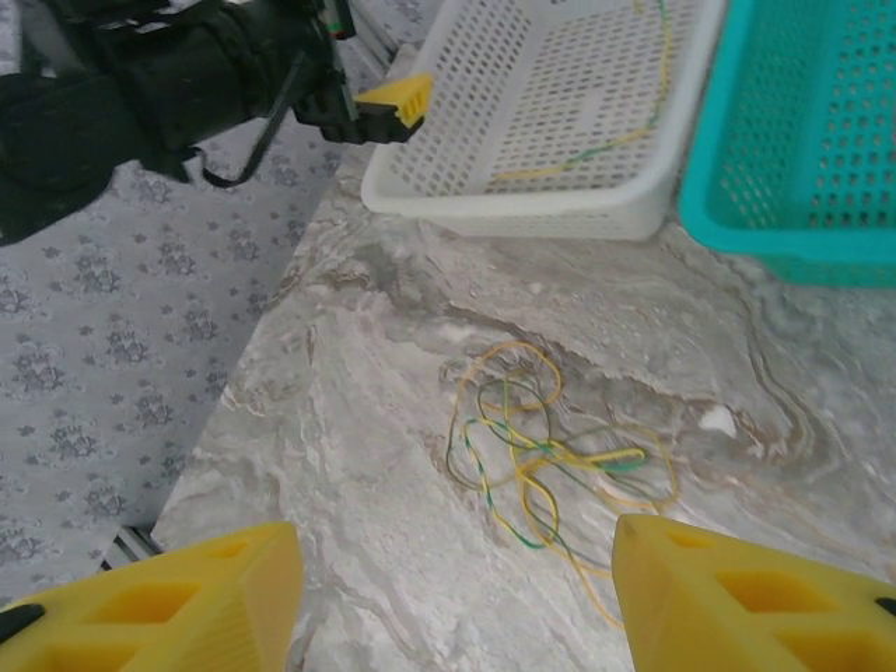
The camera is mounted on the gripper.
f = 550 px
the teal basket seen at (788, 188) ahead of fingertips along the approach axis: 30.1 cm
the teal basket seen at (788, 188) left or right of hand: right
